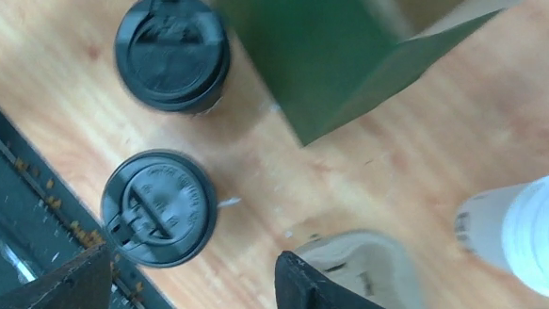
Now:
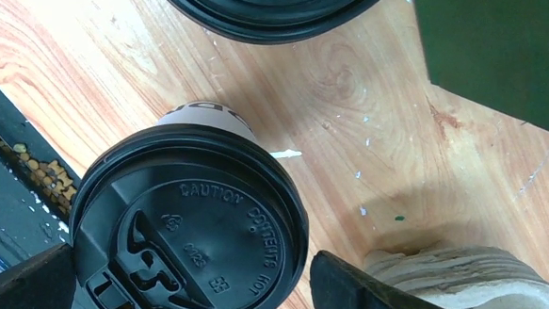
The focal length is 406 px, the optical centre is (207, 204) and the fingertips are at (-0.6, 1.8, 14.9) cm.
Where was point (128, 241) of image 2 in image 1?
[128, 205]
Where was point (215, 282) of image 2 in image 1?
[171, 219]
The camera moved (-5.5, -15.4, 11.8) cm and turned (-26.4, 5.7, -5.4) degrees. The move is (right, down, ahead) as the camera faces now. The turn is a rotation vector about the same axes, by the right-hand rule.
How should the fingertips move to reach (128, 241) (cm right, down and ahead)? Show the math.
In image 1: (128, 205)
Lens distortion: small
Corrected for the turn = (128, 205) rotated by (26.4, -5.7, 5.4) degrees = (82, -10)
Disparity in y = -10 - 241 = -251 px
Pixels from centre = -10 - 204 = -214 px
Depth = (focal length * move down - pixels from centre * move ahead) / disparity = (406 * (-15.4) - (-214) * 11.8) / (-251) = (-6252.4 - (-2525.2)) / (-251) = -3727.2 / (-251) = 14.8 cm
Right of the camera = (x - centre x) * depth / focal length = (128 - 207) * 14.8 / 406 = -2.9 cm
Down from the camera = (y - centre y) * depth / focal length = (241 - 204) * 14.8 / 406 = 1.3 cm
Offset = (right, down, depth) - fingertips = (-2.9, 1.3, 14.8) - (-0.6, 1.8, 14.9) = (-2.3, -0.5, -0.1) cm
Would the fingertips close on that exact spot? maybe
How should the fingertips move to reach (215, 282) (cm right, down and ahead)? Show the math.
In image 1: (171, 219)
Lens distortion: small
Corrected for the turn = (171, 219) rotated by (26.4, -5.7, 5.4) degrees = (132, 13)
Disparity in y = 13 - 282 = -269 px
Pixels from centre = 13 - 204 = -191 px
Depth = (focal length * move down - pixels from centre * move ahead) / disparity = (406 * (-15.4) - (-191) * 11.8) / (-269) = (-6252.4 - (-2253.8)) / (-269) = -3998.6 / (-269) = 14.9 cm
Right of the camera = (x - centre x) * depth / focal length = (215 - 207) * 14.9 / 406 = 0.3 cm
Down from the camera = (y - centre y) * depth / focal length = (282 - 204) * 14.9 / 406 = 2.9 cm
Offset = (right, down, depth) - fingertips = (0.3, 2.9, 14.9) - (-0.6, 1.8, 14.9) = (0.9, 1.1, 0.0) cm
Would the fingertips close on that exact spot? yes
